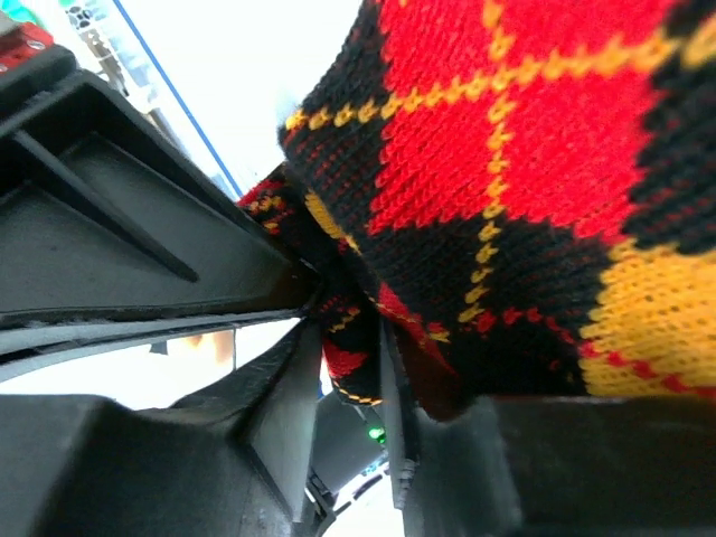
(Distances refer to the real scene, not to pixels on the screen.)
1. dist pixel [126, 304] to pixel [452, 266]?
7.8 cm
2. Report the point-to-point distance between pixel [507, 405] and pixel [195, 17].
17.1 cm
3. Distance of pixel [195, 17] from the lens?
15.5 cm
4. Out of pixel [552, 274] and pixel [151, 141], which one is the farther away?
pixel [151, 141]
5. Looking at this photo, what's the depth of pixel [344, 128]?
7.0 cm
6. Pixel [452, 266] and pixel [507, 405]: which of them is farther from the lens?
pixel [452, 266]
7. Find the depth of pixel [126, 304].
10.4 cm
